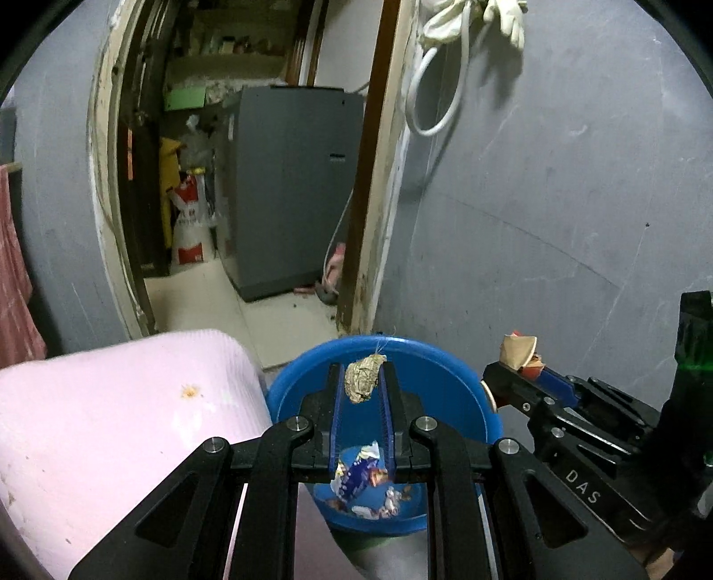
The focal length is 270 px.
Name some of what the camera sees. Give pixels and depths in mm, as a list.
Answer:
- grey appliance (290, 187): 921 mm
- grey wall (557, 223): 445 mm
- blue tub (445, 384): 354 mm

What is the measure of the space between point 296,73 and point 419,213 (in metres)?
1.394

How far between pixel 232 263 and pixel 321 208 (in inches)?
17.09

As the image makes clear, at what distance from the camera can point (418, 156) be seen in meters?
0.684

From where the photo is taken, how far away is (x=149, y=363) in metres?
0.180

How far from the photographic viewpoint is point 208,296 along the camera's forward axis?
1.102 metres

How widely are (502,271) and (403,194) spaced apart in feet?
1.145

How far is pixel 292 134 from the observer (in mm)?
811

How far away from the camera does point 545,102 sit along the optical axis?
365 millimetres

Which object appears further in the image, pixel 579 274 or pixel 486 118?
pixel 486 118

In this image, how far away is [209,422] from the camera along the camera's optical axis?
14.9 centimetres

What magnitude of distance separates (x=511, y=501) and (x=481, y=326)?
69.7 cm

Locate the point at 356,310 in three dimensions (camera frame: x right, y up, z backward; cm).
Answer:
(-0.4, -3.4, -95.1)

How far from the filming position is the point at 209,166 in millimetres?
1180

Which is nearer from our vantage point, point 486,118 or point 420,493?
point 420,493

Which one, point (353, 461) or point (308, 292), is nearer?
point (353, 461)

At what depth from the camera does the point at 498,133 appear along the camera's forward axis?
0.498 metres

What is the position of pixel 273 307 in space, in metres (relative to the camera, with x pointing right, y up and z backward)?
(-0.351, -0.030, -1.105)
